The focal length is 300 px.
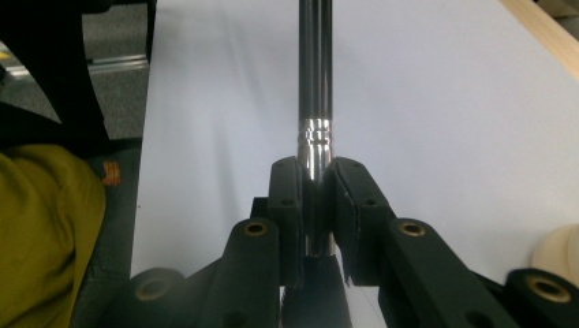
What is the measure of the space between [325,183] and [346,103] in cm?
24.6

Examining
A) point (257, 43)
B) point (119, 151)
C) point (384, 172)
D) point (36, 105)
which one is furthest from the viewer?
point (36, 105)

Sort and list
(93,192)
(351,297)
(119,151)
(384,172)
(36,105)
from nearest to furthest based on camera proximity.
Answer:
1. (351,297)
2. (384,172)
3. (93,192)
4. (119,151)
5. (36,105)

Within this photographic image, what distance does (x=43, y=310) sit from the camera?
26.0 centimetres

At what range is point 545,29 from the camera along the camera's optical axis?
45.1 cm

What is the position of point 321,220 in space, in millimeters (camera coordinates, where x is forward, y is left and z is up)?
(89, -10, -17)

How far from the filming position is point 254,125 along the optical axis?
11.69 inches

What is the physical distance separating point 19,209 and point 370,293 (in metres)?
0.329

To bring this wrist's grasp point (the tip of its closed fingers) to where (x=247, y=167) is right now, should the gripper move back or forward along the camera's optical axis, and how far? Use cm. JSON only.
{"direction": "forward", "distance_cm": 15.8}

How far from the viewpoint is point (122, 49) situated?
1.324m

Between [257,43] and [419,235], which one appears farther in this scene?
[257,43]

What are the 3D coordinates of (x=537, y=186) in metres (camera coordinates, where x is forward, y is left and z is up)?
(0.276, -0.232, -0.022)

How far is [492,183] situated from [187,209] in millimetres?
275

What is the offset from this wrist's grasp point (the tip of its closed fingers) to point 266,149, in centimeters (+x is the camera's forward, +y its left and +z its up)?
(16.9, 3.0, 1.9)

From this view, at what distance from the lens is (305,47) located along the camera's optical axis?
0.089 metres

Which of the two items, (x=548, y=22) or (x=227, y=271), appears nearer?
(x=227, y=271)

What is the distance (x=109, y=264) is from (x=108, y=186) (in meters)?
0.110

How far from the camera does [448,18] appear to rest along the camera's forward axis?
416mm

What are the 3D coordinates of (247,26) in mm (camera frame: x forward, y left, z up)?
(383, 53, 176)

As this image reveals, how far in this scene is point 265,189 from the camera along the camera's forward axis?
0.849ft

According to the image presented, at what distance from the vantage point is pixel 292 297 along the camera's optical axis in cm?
8.3

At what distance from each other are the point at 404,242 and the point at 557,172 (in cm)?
32.3

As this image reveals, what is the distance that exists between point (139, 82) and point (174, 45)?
1.013m

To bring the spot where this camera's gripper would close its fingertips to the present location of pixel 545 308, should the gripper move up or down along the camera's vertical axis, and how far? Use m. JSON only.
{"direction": "down", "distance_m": 0.017}

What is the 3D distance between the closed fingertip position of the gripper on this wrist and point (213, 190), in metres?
0.163

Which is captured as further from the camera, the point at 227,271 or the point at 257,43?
the point at 257,43

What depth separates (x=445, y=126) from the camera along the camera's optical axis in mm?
309
